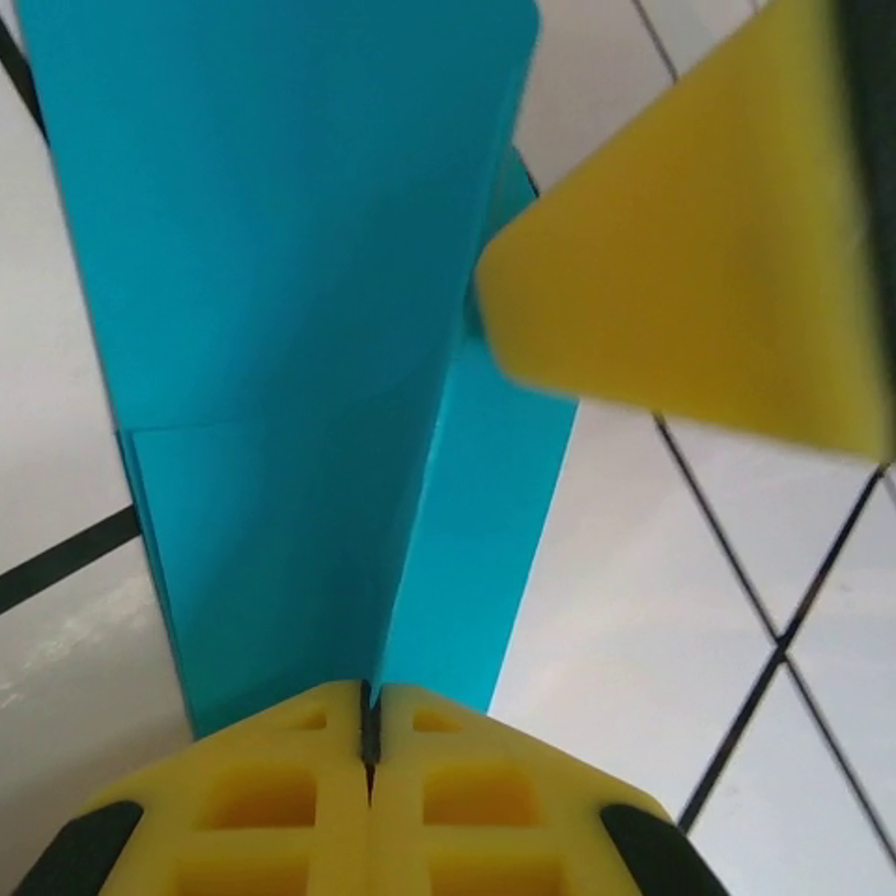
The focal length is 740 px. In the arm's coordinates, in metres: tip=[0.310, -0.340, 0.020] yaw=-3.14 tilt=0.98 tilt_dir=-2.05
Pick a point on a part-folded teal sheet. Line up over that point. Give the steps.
Part-folded teal sheet: pixel (286, 172)
Where the gripper would land: (333, 722)
Error right in the picture ~ -0.013 m
Error up in the picture ~ 0.085 m
Picture right, in the arm's axes = (cos(yaw), sin(yaw)) = (cos(-3.14), sin(-3.14)) = (-1.000, -0.002)
Picture up, in the arm's axes = (-sin(yaw), cos(yaw)) = (0.002, -1.000)
Move = error right * picture right + error up * picture up = -0.013 * (-1.000, -0.002) + 0.085 * (0.002, -1.000) = (0.013, -0.085) m
New position = tip + move = (0.310, -0.340) + (0.013, -0.085) = (0.323, -0.425) m
Distance to move = sqrt(0.013**2 + (-0.085)**2) = 0.086 m
Already lined up (within 0.02 m)? 0.086 >= 0.02, so no
